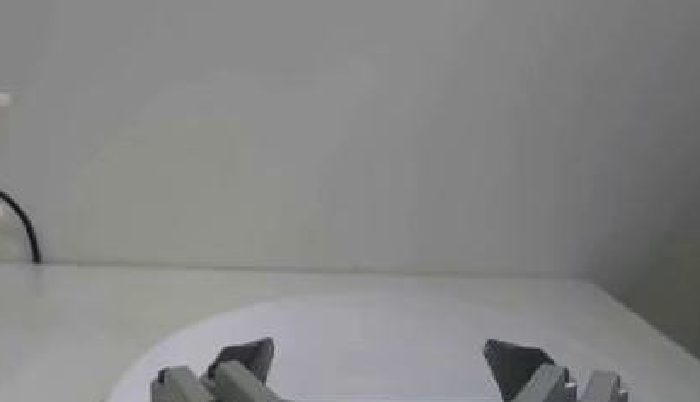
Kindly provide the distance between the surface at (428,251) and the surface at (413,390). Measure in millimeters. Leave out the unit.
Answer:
271
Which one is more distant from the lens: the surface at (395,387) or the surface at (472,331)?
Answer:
surface at (472,331)
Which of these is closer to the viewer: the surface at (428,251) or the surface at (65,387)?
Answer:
surface at (65,387)
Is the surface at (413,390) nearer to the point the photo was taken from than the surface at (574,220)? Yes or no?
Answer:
Yes.
